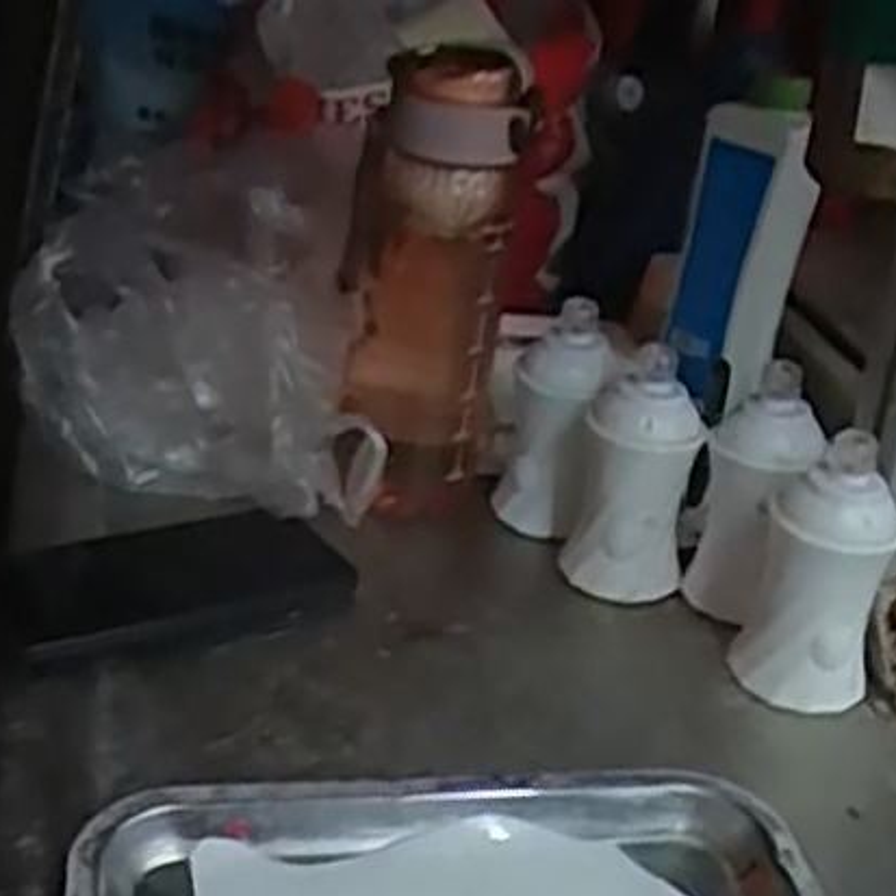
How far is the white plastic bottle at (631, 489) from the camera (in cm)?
67.7
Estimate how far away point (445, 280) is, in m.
0.66
